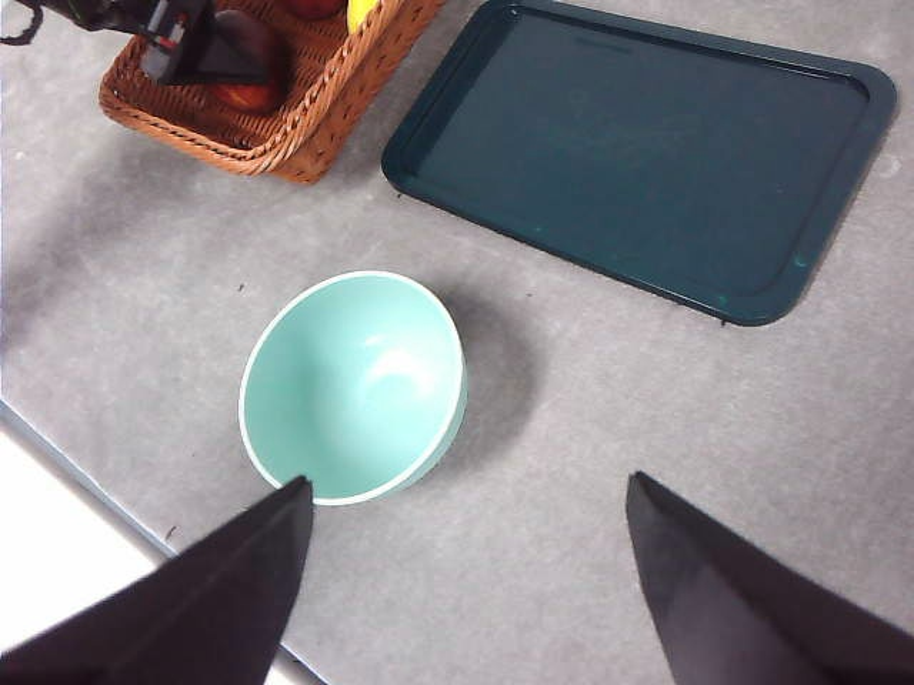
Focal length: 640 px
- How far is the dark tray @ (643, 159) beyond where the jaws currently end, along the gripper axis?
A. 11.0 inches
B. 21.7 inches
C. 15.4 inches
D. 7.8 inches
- A
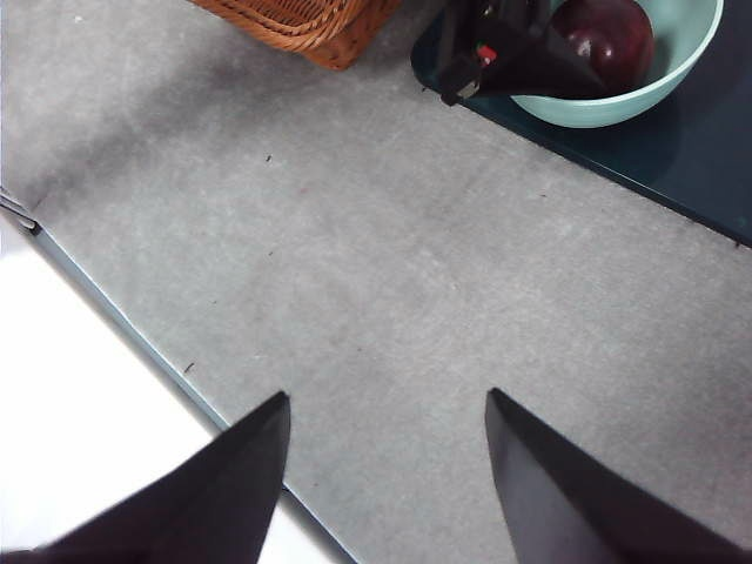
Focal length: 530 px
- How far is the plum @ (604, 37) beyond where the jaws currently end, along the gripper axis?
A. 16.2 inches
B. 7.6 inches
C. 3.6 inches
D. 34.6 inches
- B
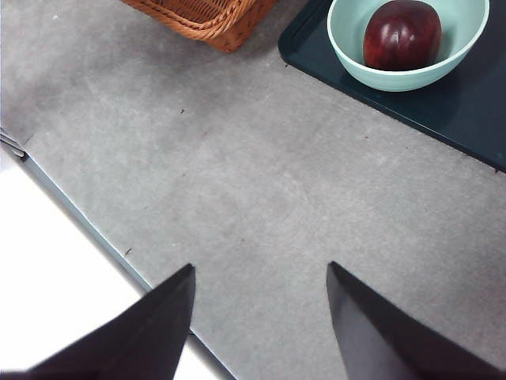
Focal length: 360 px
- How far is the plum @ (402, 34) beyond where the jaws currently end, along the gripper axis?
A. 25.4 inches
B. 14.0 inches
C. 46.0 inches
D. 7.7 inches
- D
